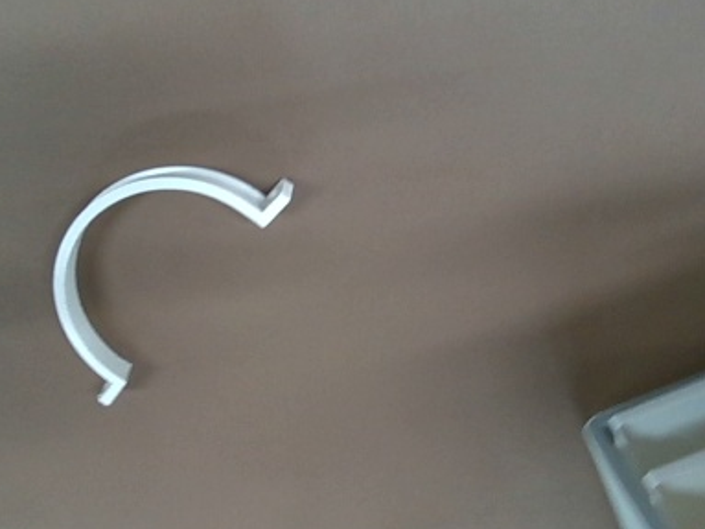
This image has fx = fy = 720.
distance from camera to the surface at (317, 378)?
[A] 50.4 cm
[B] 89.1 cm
A
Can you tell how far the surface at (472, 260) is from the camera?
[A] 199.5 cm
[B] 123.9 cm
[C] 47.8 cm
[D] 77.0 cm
C
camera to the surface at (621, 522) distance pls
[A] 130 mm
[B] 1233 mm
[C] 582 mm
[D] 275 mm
C
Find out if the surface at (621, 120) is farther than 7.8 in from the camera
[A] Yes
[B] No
A
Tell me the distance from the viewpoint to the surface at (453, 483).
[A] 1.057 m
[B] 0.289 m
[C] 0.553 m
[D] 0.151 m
C
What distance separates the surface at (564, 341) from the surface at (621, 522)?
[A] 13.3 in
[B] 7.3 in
B
